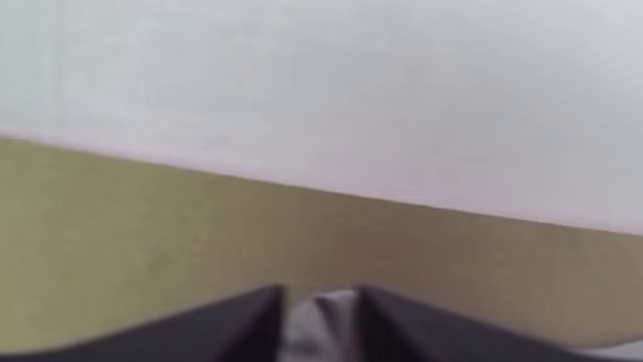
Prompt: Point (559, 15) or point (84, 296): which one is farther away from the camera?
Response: point (559, 15)

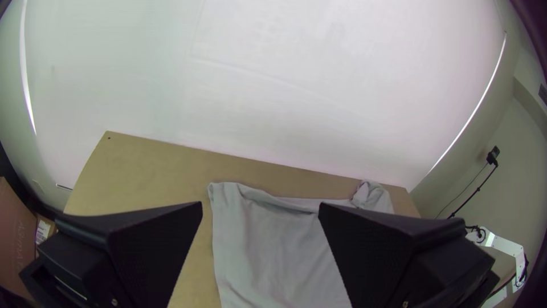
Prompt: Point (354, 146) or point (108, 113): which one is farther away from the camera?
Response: point (354, 146)

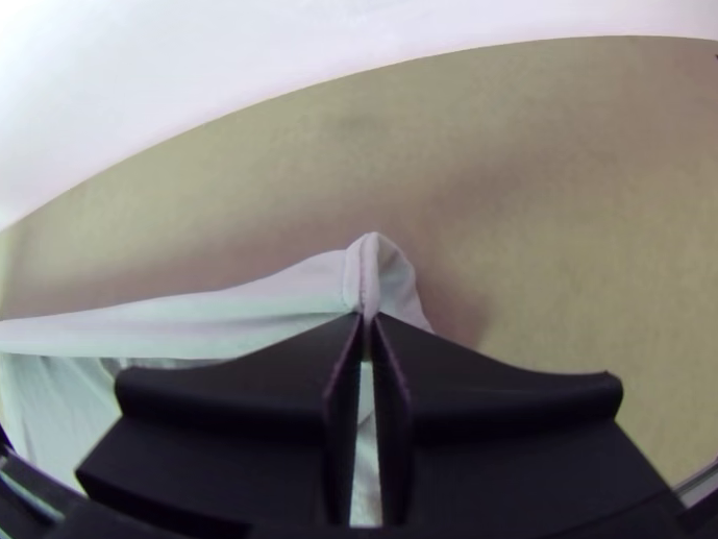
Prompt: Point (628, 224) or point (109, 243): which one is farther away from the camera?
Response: point (109, 243)

